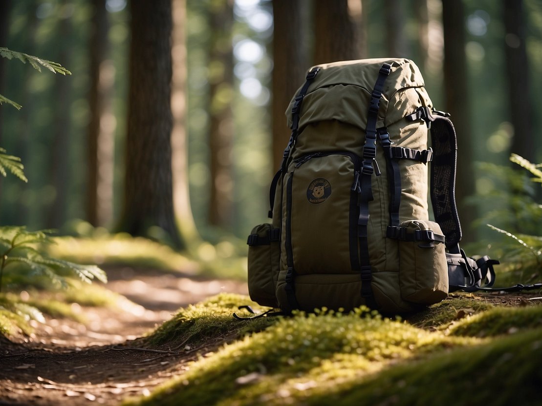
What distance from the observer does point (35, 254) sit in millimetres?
5161

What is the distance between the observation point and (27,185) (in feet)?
105

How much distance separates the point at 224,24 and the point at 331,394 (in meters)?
19.1

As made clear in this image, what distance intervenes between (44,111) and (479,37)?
24349 mm

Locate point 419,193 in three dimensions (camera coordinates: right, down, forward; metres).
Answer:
(1.16, -0.07, 3.98)

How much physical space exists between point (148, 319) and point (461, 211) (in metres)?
6.61

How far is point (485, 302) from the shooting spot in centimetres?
396

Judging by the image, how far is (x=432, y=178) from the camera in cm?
489

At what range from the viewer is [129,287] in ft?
27.4

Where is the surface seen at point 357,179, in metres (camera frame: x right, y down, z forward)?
(0.63, -0.17, 3.69)

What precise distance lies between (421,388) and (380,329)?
0.85 m

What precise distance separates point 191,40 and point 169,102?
16.3 m

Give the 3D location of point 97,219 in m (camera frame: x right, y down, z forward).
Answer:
(-5.77, 0.54, 16.72)

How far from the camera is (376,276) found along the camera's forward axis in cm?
364

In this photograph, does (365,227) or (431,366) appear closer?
(431,366)

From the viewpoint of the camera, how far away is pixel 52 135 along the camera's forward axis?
27648 mm

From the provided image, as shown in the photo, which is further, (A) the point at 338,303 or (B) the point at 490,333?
(A) the point at 338,303

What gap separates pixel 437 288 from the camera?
11.9 feet

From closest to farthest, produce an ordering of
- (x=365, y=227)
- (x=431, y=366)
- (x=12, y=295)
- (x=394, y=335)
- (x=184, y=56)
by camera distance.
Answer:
(x=431, y=366) < (x=394, y=335) < (x=365, y=227) < (x=12, y=295) < (x=184, y=56)

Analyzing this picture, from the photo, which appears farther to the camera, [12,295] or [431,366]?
[12,295]

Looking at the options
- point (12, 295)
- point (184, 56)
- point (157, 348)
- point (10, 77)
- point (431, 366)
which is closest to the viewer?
point (431, 366)

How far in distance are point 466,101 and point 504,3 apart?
4.21m

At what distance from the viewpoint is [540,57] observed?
2543 centimetres
